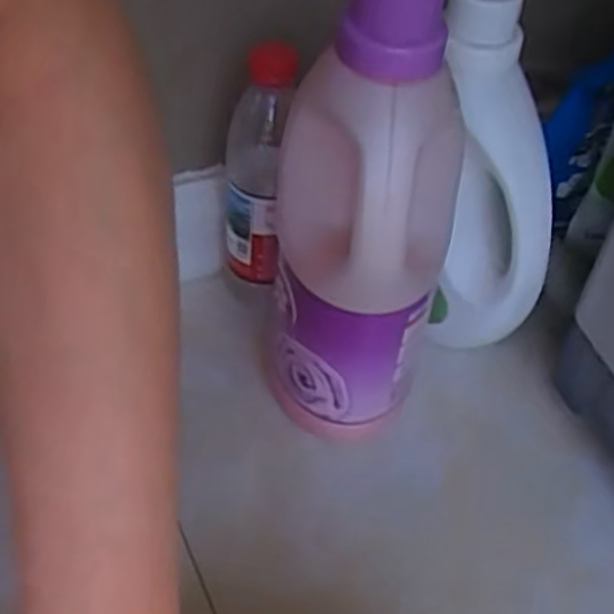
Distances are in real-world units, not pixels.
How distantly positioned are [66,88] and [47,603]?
0.144m

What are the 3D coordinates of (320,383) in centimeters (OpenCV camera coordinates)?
(0.9, 5.0, 54.3)

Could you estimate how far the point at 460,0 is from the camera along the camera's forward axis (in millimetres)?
485

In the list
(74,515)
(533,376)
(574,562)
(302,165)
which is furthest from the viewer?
(533,376)

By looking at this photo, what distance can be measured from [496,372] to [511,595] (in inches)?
7.28

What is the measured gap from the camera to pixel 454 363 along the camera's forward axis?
654 millimetres

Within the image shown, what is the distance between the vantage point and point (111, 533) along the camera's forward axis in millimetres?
215

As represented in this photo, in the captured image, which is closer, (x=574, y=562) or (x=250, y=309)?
(x=574, y=562)

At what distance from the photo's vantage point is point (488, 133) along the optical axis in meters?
0.534

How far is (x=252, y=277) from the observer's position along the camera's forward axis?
64.0 centimetres

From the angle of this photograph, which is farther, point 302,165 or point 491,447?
point 491,447

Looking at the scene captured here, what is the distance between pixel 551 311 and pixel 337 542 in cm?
26.9

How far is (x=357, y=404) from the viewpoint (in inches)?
21.87

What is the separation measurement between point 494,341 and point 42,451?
48.0 centimetres

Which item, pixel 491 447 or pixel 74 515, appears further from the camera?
pixel 491 447

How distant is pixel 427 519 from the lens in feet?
1.839

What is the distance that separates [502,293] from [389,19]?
0.260 meters

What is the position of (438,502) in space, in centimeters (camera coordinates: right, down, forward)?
(9.1, 13.6, 56.9)

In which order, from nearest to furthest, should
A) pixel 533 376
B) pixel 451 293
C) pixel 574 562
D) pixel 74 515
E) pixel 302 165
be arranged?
pixel 74 515 < pixel 302 165 < pixel 574 562 < pixel 451 293 < pixel 533 376

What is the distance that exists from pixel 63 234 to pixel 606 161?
1.616 ft

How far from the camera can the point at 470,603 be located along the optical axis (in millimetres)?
535

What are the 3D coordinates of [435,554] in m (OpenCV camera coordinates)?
(0.086, 0.166, 0.548)

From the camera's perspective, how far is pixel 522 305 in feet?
1.995
